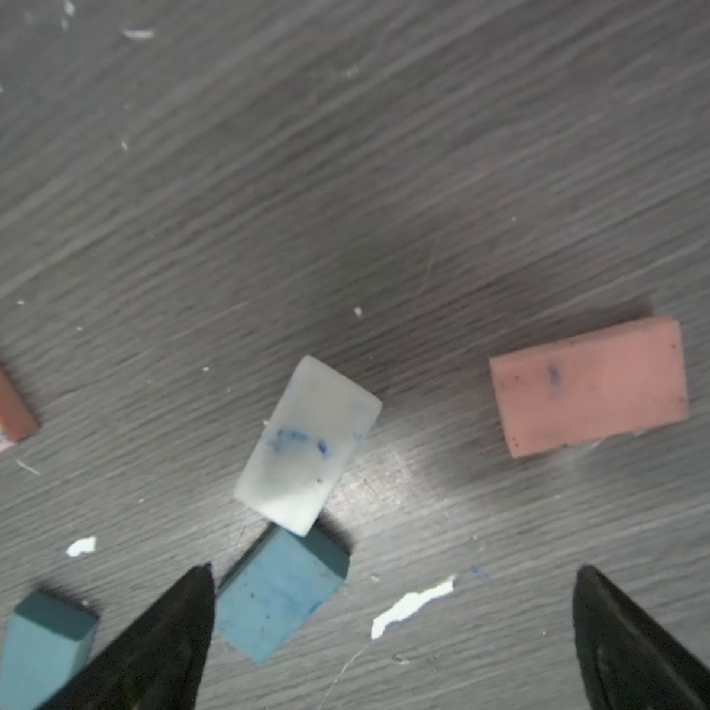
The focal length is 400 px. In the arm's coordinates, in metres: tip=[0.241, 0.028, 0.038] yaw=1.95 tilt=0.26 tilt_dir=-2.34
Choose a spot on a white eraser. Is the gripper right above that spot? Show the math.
White eraser: pixel (309, 442)
Going straight down, the gripper lands at: (416, 513)
Error right in the image ≈ -0.029 m
Error up in the image ≈ 0.024 m
Image right, in the arm's axes = (cos(yaw), sin(yaw)) = (cos(1.95), sin(1.95)) = (-0.370, 0.929)
Image up, in the arm's axes = (-sin(yaw), cos(yaw)) = (-0.929, -0.370)
Move = error right × image right + error up × image up = -0.029 × (-0.370, 0.929) + 0.024 × (-0.929, -0.370) = (-0.012, -0.036) m
Target = tip + move = (0.241, 0.028) + (-0.012, -0.036) = (0.229, -0.008) m
Distance to move = √((-0.012)² + (-0.036)²) = 0.038 m
Lined up (within 0.02 m)? 0.038 ≥ 0.02, so no
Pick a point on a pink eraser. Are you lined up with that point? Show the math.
Pink eraser: pixel (589, 388)
Going straight down, the gripper lands at: (416, 513)
Error right in the image ≈ 0.044 m
Error up in the image ≈ 0.042 m
Image right, in the arm's axes = (cos(yaw), sin(yaw)) = (cos(1.95), sin(1.95)) = (-0.370, 0.929)
Image up, in the arm's axes = (-sin(yaw), cos(yaw)) = (-0.929, -0.370)
Move = error right × image right + error up × image up = 0.044 × (-0.370, 0.929) + 0.042 × (-0.929, -0.370) = (-0.055, 0.025) m
Target = tip + move = (0.241, 0.028) + (-0.055, 0.025) = (0.186, 0.053) m
Distance to move = √((-0.055)² + 0.025²) = 0.060 m
Lined up (within 0.02 m)? 0.060 ≥ 0.02, so no
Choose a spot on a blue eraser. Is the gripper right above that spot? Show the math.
Blue eraser: pixel (280, 593)
Going straight down, the gripper lands at: (416, 513)
Error right in the image ≈ -0.041 m
Error up in the image ≈ -0.024 m
Image right, in the arm's axes = (cos(yaw), sin(yaw)) = (cos(1.95), sin(1.95)) = (-0.370, 0.929)
Image up, in the arm's axes = (-sin(yaw), cos(yaw)) = (-0.929, -0.370)
Move = error right × image right + error up × image up = -0.041 × (-0.370, 0.929) + (-0.024) × (-0.929, -0.370) = (0.037, -0.029) m
Target = tip + move = (0.241, 0.028) + (0.037, -0.029) = (0.278, -0.001) m
Distance to move = √(0.037² + (-0.029)²) = 0.047 m
Lined up (within 0.02 m)? 0.047 ≥ 0.02, so no
